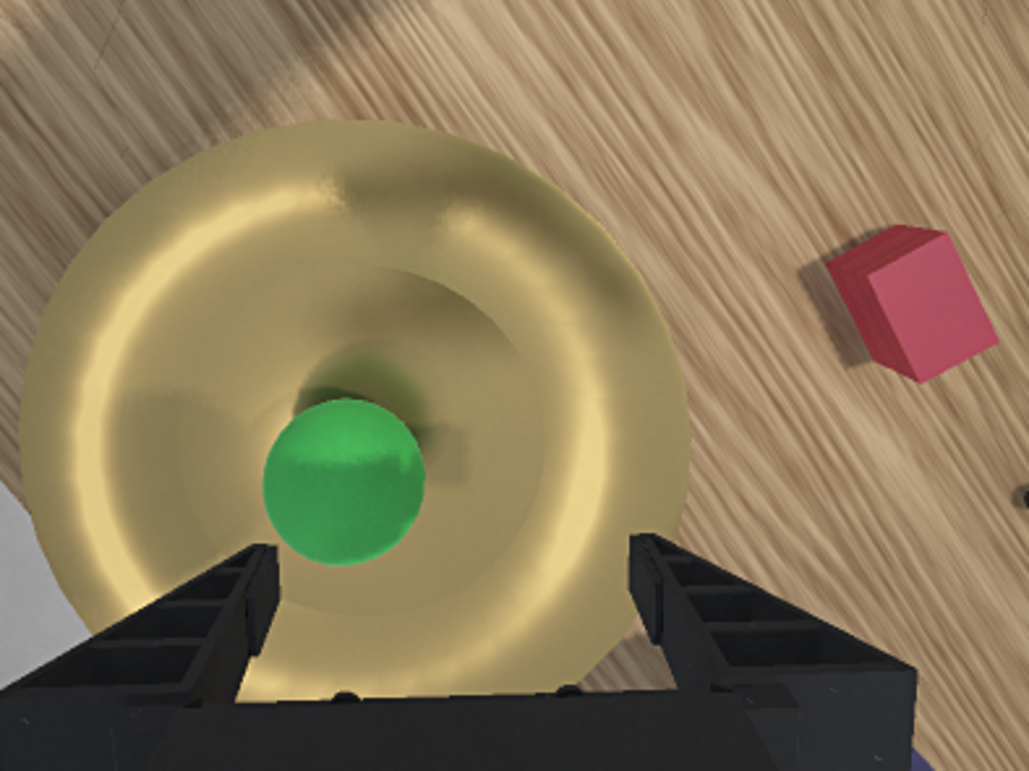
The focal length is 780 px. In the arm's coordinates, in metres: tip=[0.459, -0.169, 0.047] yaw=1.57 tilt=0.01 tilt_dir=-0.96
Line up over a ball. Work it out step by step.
Ball: pixel (343, 482)
Where the gripper would land: (454, 410)
Error right in the picture ≈ -0.033 m
Error up in the picture ≈ -0.004 m
Picture right, in the arm's axes = (cos(yaw), sin(yaw)) = (cos(1.57), sin(1.57)) = (0.001, 1.000)
Picture up, in the arm's axes = (-sin(yaw), cos(yaw)) = (-1.000, 0.001)
Move = error right · picture right + error up · picture up = -0.033 · (0.001, 1.000) + (-0.004) · (-1.000, 0.001) = (0.004, -0.033) m
New position = tip + move = (0.459, -0.169) + (0.004, -0.033) = (0.463, -0.202) m
Distance to move = √(0.004² + (-0.033)²) = 0.033 m
Lined up already (within 0.02 m)? 0.033 ≥ 0.02, so no
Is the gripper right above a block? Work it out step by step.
Block: pixel (912, 301)
Where the gripper would land: (454, 410)
Error right in the picture ≈ 0.151 m
Error up in the picture ≈ 0.043 m
Picture right, in the arm's axes = (cos(yaw), sin(yaw)) = (cos(1.57), sin(1.57)) = (0.001, 1.000)
Picture up, in the arm's axes = (-sin(yaw), cos(yaw)) = (-1.000, 0.001)
Move = error right · picture right + error up · picture up = 0.151 · (0.001, 1.000) + 0.043 · (-1.000, 0.001) = (-0.043, 0.151) m
New position = tip + move = (0.459, -0.169) + (-0.043, 0.151) = (0.416, -0.018) m
Distance to move = √((-0.043)² + 0.151²) = 0.157 m
Lined up (within 0.02 m)? 0.157 ≥ 0.02, so no
